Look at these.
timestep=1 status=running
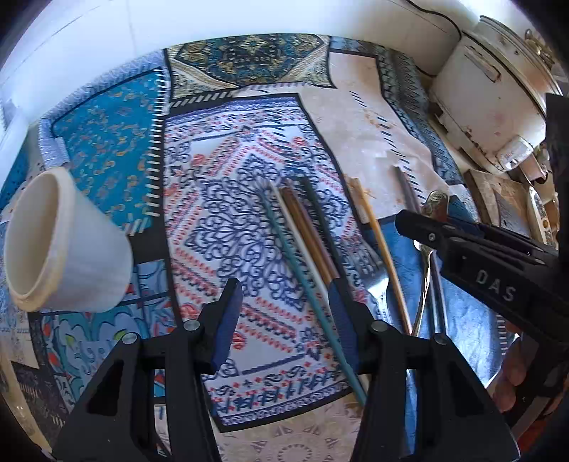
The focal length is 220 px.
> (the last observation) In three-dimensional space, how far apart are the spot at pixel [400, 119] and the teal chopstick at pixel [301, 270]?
30.9 cm
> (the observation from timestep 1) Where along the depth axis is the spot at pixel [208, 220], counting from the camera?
18.7 cm
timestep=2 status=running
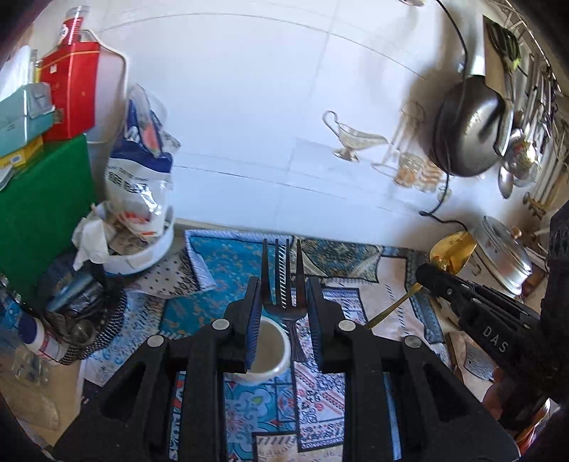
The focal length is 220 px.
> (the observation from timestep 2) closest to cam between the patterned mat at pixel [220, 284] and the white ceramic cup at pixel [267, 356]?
the white ceramic cup
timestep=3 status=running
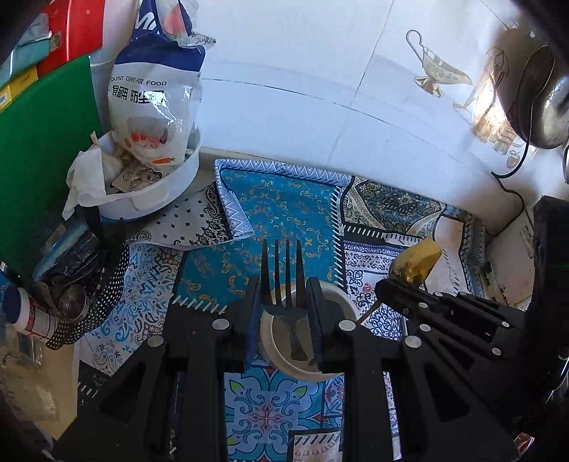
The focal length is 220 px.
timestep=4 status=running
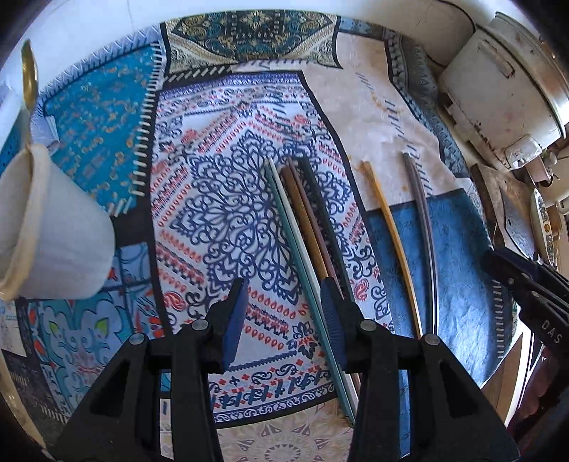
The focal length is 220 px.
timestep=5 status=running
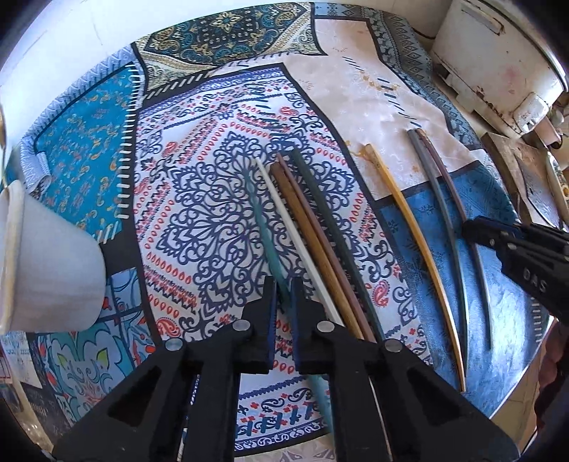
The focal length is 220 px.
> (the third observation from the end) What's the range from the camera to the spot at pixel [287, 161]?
35.7 cm
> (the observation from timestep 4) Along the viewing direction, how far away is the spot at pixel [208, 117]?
17.8 cm
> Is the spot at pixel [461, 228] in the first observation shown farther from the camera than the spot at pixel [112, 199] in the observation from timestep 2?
no
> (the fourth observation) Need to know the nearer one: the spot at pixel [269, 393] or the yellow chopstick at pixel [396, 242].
the spot at pixel [269, 393]
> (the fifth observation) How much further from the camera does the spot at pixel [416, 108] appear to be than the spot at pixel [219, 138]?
3.0 cm
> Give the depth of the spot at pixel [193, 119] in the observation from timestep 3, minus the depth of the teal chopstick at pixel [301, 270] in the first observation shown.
3.0 cm
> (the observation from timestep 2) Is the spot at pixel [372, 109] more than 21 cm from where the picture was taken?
yes
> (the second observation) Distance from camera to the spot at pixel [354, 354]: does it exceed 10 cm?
no
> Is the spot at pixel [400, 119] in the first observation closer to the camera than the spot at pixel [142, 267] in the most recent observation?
no
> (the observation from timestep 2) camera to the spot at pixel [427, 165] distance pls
37.6 cm
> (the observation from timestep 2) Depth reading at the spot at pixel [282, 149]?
36.1 cm
